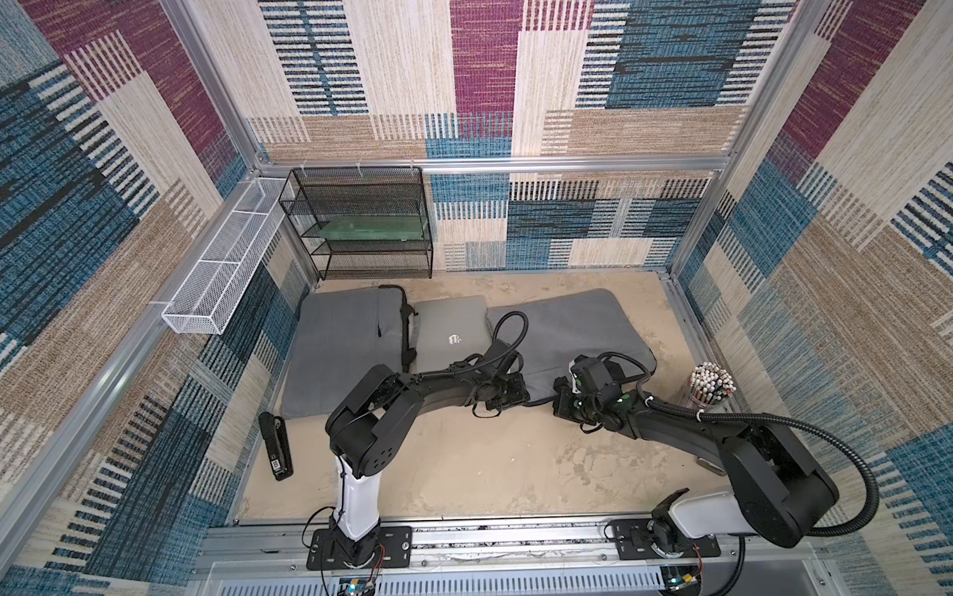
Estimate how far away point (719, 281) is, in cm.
105.7
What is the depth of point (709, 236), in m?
1.094
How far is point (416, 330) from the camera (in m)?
1.077
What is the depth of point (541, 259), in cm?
124.7
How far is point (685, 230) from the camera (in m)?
1.158
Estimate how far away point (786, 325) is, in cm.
82.2
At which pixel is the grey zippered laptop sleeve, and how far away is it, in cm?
(378, 323), 107.5 cm
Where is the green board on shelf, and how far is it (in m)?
(373, 229), 0.955 m
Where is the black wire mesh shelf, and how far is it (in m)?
(373, 229), 0.955 m
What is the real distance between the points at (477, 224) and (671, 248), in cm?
63.2
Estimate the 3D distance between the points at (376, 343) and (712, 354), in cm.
95.6
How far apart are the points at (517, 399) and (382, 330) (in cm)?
44.7
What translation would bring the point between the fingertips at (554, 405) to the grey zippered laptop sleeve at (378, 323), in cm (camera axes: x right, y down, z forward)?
-47.2, -19.3, 15.6
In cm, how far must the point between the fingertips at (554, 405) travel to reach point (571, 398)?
10.4
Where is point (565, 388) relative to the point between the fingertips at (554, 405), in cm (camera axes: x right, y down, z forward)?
0.5, -5.9, -9.2
